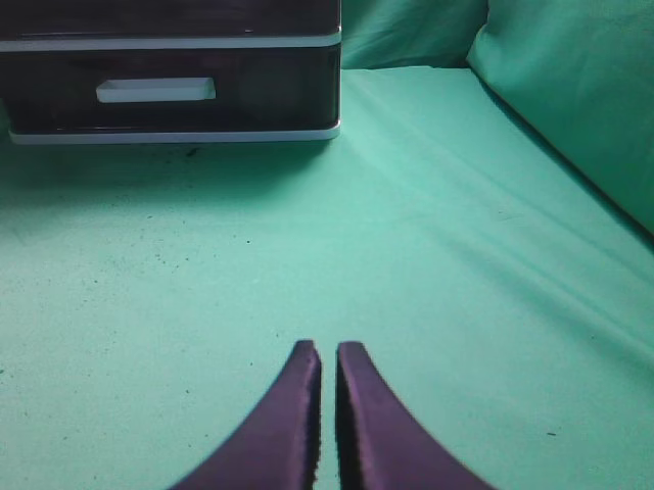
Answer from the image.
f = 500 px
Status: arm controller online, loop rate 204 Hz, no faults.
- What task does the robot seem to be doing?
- It may be about to work with the dark cabinet ahead, but the photo doesn't make the task clear.
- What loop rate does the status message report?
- 204 Hz
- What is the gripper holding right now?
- It doesn't appear to be holding anything.
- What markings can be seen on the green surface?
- It has small dark specks scattered over it.
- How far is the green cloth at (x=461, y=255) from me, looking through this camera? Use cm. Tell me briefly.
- Looking through the camera, the green cloth at (x=461, y=255) is about 34.7 cm away.
